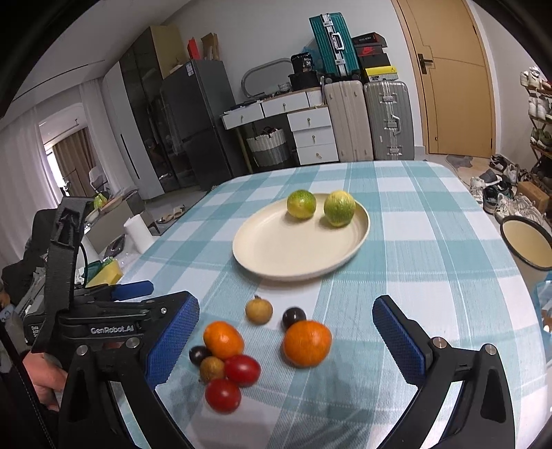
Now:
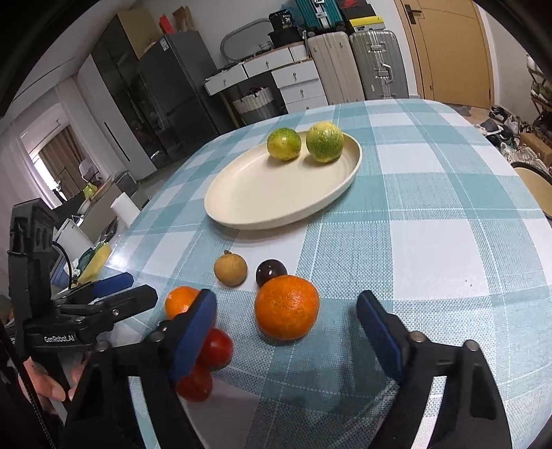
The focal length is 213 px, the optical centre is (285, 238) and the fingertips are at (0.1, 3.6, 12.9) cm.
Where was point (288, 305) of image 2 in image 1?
[312, 341]
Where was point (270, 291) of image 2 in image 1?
[298, 331]
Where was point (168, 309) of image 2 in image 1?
[209, 338]
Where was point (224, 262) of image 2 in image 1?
[256, 305]
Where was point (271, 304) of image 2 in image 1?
[299, 340]
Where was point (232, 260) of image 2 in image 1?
[263, 305]
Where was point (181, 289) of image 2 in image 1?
[219, 323]
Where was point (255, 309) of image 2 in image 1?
[282, 343]
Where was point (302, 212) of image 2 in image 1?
[319, 271]
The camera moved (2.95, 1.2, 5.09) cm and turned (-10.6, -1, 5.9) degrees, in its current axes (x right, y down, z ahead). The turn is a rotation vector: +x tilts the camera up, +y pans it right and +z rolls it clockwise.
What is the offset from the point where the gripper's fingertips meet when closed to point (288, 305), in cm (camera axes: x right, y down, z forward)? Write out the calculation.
Same point in image 1: (312, 341)
Lens distortion: too large to triangulate
Estimated depth ~ 12.0 cm
Right of the camera = (x - centre x) * depth / focal length = (288 - 285) * 12.0 / 213 = 0.2 cm
Down from the camera = (y - centre y) * depth / focal length = (305 - 238) * 12.0 / 213 = 3.8 cm
From the fingertips = (right, down, depth) - fingertips = (0.2, 3.8, 12.0) - (0.1, 3.6, 12.9) = (0.1, 0.2, -0.9) cm
Between the fingers? yes
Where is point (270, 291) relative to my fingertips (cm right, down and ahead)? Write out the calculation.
Same point in image 1: (298, 331)
Lens distortion: small
With the camera's turn undone = (298, 331) rotated by (10.6, 1, -5.9) degrees = (308, 285)
Parallax in x = 308 - 270 = 38 px
Pixels from centre = 308 - 285 = 23 px
Depth = (focal length * move right - pixels from centre * move ahead) / parallax = (213 * 2.95 - 23 * 5.09) / 38 = (628.35 - 117.07) / 38 = 511.28 / 38 = 13.5 cm
Right of the camera = (x - centre x) * depth / focal length = (270 - 285) * 13.5 / 213 = -1.0 cm
Down from the camera = (y - centre y) * depth / focal length = (291 - 238) * 13.5 / 213 = 3.4 cm
From the fingertips = (right, down, depth) - fingertips = (-1.0, 3.4, 13.5) - (0.1, 3.6, 12.9) = (-1.1, -0.2, 0.6) cm
Between the fingers? maybe
